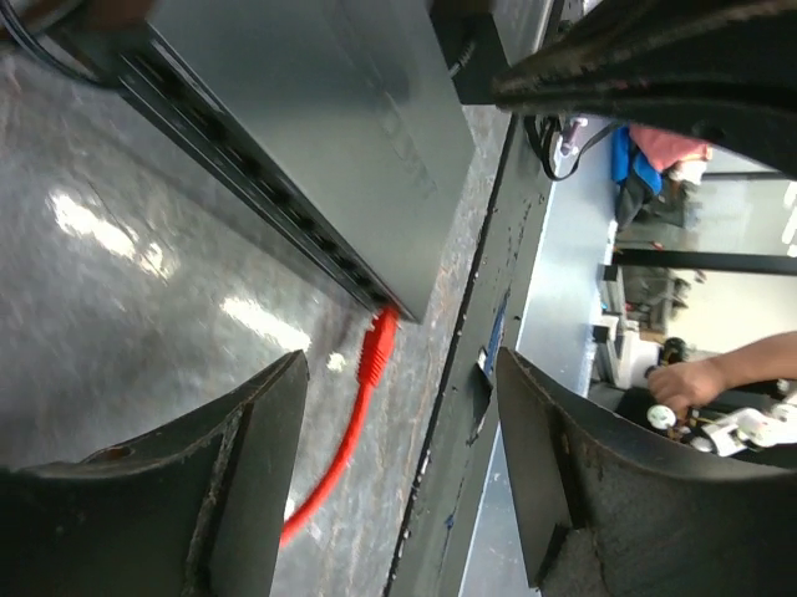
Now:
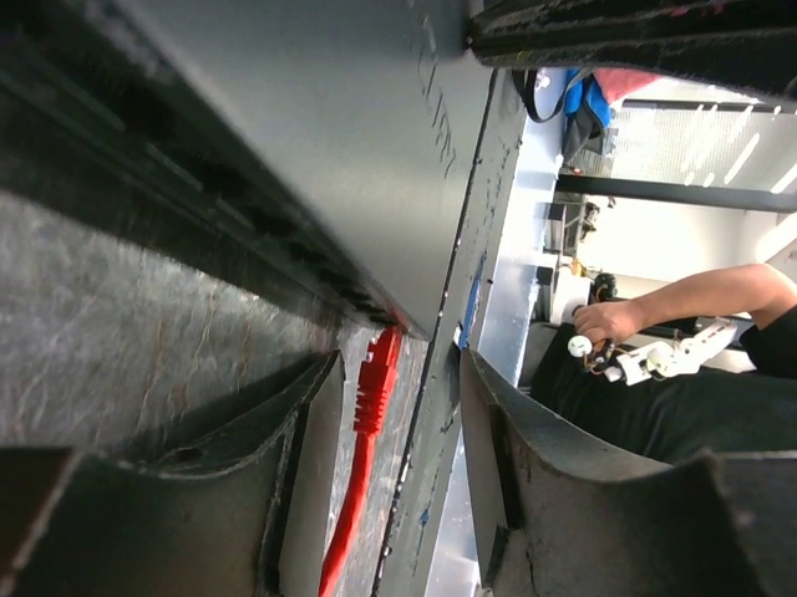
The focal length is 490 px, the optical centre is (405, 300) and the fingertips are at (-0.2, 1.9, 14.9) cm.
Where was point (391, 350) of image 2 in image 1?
[388, 319]
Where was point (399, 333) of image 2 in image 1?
[394, 309]
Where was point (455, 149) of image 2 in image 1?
[435, 182]
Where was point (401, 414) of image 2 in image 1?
[418, 407]
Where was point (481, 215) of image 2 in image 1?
[502, 257]
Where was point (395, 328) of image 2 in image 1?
[390, 307]
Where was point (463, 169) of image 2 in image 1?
[449, 199]
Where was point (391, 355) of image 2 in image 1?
[388, 323]
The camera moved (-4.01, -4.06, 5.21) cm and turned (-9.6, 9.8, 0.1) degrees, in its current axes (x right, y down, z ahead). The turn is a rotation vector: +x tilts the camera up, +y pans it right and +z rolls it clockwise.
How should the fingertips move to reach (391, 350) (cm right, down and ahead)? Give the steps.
Same point in image 1: (388, 319)
Lens distortion: small
With the camera's turn undone = (388, 319) rotated by (9.6, -9.8, -0.1) degrees = (302, 236)
Shift in y = 236 - 350 = -114 px
Pixels from centre = 236 - 300 = -64 px
Depth = (focal length * move down - pixels from centre * move ahead) / shift = (490 * (-4.06) - (-64) * 5.21) / (-114) = (-1989.4 - (-333.44)) / (-114) = -1655.96 / (-114) = 14.5 cm
Right of the camera = (x - centre x) * depth / focal length = (391 - 405) * 14.5 / 490 = -0.4 cm
Down from the camera = (y - centre y) * depth / focal length = (350 - 300) * 14.5 / 490 = 1.5 cm
From the fingertips = (right, down, depth) - fingertips = (-0.4, 1.5, 14.5) - (-0.2, 1.9, 14.9) = (-0.2, -0.4, -0.4) cm
Is that point where the fingertips would close? yes
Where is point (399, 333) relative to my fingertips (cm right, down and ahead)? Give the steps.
Same point in image 1: (394, 309)
Lens distortion: small
With the camera's turn undone = (394, 309) rotated by (9.6, -9.8, -0.1) degrees = (308, 226)
Shift in y = 226 - 333 = -107 px
Pixels from centre = 226 - 300 = -74 px
Depth = (focal length * move down - pixels from centre * move ahead) / shift = (490 * (-4.06) - (-74) * 5.21) / (-107) = (-1989.4 - (-385.54)) / (-107) = -1603.86 / (-107) = 15.0 cm
Right of the camera = (x - centre x) * depth / focal length = (399 - 405) * 15.0 / 490 = -0.2 cm
Down from the camera = (y - centre y) * depth / focal length = (333 - 300) * 15.0 / 490 = 1.0 cm
From the fingertips = (right, down, depth) - fingertips = (-0.2, 1.0, 15.0) - (-0.2, 1.9, 14.9) = (0.0, -0.9, 0.1) cm
Is that point where the fingertips would close? maybe
